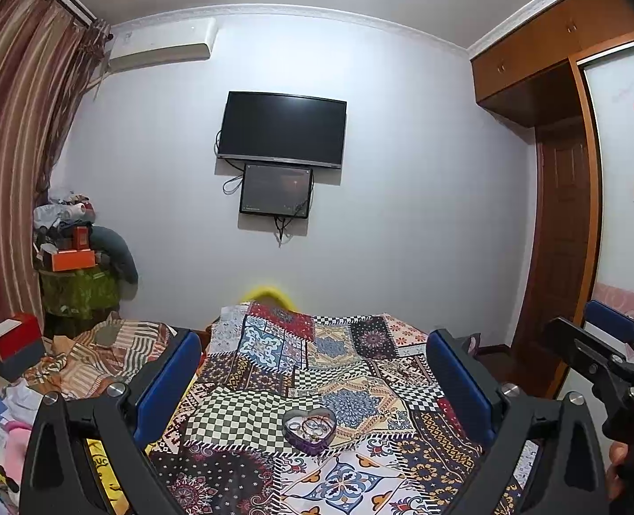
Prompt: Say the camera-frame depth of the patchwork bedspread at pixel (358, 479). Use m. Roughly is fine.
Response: 0.3 meters.

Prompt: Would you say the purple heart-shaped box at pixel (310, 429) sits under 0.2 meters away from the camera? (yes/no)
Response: No.

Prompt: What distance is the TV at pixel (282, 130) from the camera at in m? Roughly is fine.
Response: 1.5 meters.

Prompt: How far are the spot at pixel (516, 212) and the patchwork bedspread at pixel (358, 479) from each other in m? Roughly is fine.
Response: 2.3 meters.

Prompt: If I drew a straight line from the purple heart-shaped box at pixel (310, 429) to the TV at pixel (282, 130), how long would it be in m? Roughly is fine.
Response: 1.5 meters.

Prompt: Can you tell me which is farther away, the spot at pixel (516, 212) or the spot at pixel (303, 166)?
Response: The spot at pixel (516, 212).

